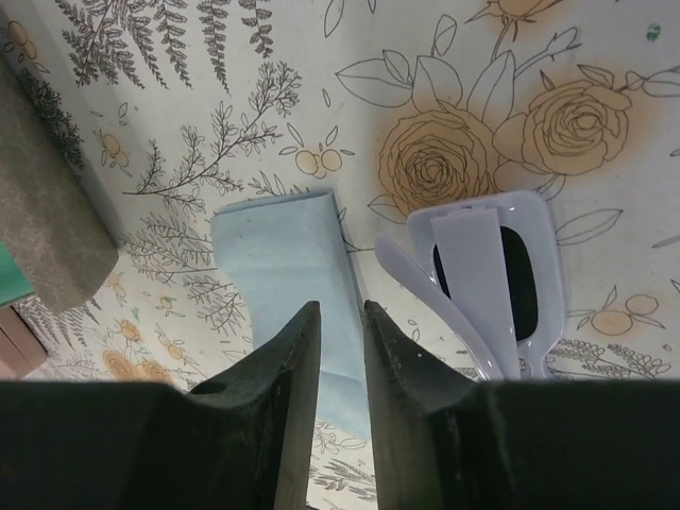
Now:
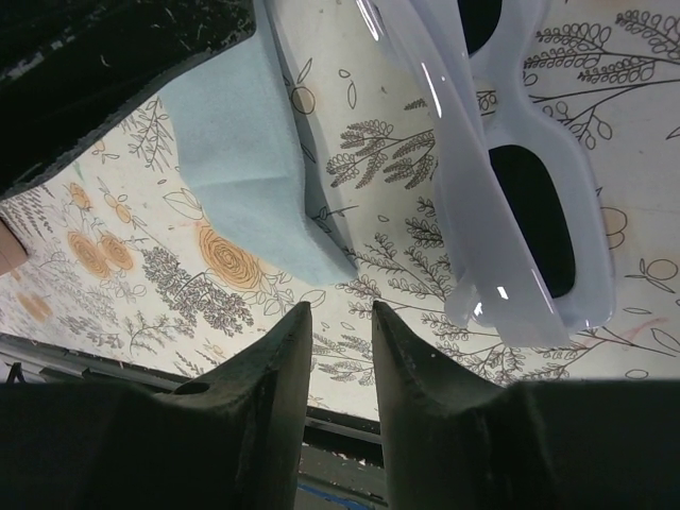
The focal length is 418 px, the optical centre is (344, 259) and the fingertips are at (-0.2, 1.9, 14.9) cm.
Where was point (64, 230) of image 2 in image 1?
[101, 347]
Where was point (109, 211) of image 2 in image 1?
[160, 347]
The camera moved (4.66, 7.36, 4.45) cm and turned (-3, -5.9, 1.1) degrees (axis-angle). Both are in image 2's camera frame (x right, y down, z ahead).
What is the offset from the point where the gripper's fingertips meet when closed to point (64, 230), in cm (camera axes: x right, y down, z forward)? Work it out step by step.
Match in image 1: (101, 347)
Lens distortion: small
Without the rotation = (101, 347) rotated by (3, 5.9, -1.1) degrees = (159, 324)
Parallax in x = 159 - 64 = 95 px
Pixels from centre = 159 - 344 = -185 px
Depth = (focal length * move right - pixels from centre * move ahead) / parallax = (418 * 4.66 - (-185) * 4.45) / 95 = (1947.88 - (-823.25)) / 95 = 2771.13 / 95 = 29.2 cm
Right of the camera: about -19.8 cm
Down from the camera: about -2.1 cm
Offset = (right, down, depth) - fingertips = (-19.8, -2.1, 29.2) - (-0.2, 1.9, 14.9) = (-19.6, -4.0, 14.3) cm
Would closing now pinch that exact spot? no
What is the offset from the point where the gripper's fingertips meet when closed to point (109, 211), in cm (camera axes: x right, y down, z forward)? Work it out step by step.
Match in image 1: (160, 347)
Lens distortion: small
Without the rotation = (160, 347) rotated by (3, 5.9, -1.1) degrees = (212, 324)
Parallax in y = 324 - 211 = 113 px
Pixels from centre = 324 - 259 = 65 px
Depth = (focal length * move down - pixels from centre * move ahead) / parallax = (418 * 7.36 - 65 * 4.45) / 113 = (3076.48 - 289.25) / 113 = 2787.23 / 113 = 24.7 cm
Right of the camera = (x - centre x) * depth / focal length = (109 - 344) * 24.7 / 418 = -13.9 cm
Down from the camera = (y - centre y) * depth / focal length = (211 - 259) * 24.7 / 418 = -2.8 cm
Offset = (right, down, depth) - fingertips = (-13.9, -2.8, 24.7) - (-0.2, 1.9, 14.9) = (-13.7, -4.7, 9.8) cm
Would closing now pinch that exact spot? no
